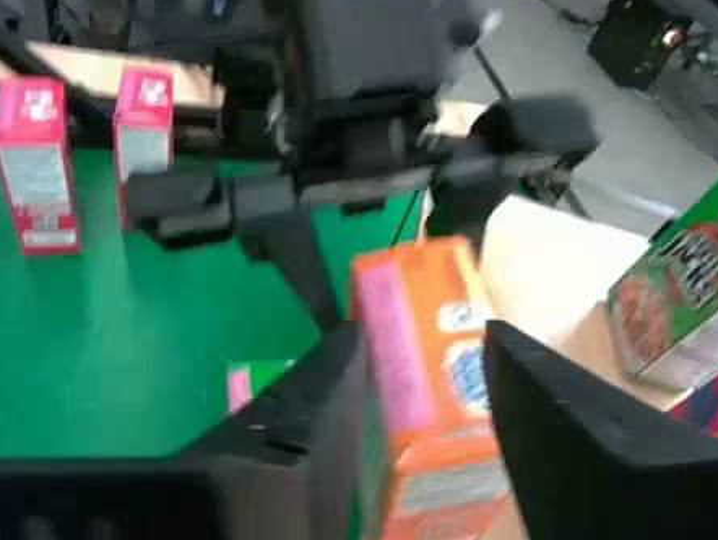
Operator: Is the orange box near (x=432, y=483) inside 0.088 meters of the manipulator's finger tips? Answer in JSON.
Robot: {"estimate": true}
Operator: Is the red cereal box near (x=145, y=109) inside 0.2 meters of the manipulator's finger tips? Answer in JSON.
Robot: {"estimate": false}
